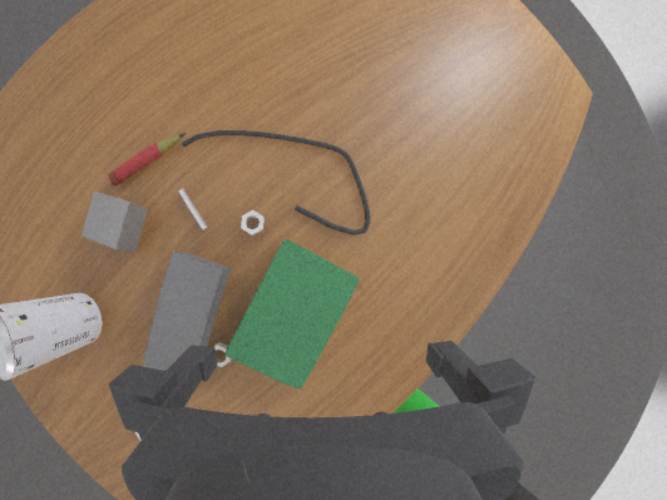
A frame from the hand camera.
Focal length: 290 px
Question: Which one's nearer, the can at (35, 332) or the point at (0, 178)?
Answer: the can at (35, 332)

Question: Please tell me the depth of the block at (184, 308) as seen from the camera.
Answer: 193 mm

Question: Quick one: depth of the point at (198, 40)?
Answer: 244 mm

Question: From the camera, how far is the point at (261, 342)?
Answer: 225 mm

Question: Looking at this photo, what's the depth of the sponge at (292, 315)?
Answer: 232 mm

